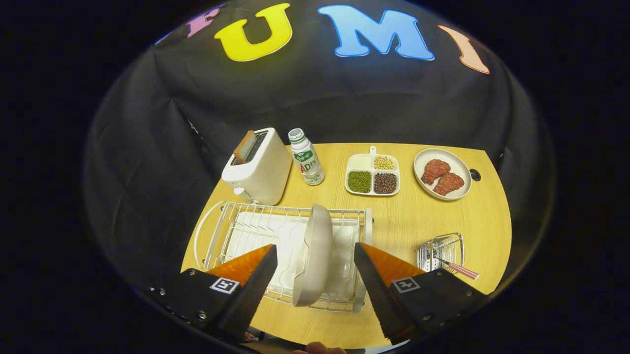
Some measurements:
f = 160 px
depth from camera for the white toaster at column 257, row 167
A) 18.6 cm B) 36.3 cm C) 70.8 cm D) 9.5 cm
B) 36.3 cm
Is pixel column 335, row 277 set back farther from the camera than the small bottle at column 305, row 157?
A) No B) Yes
A) No
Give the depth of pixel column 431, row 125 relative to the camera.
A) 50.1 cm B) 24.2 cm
A) 50.1 cm
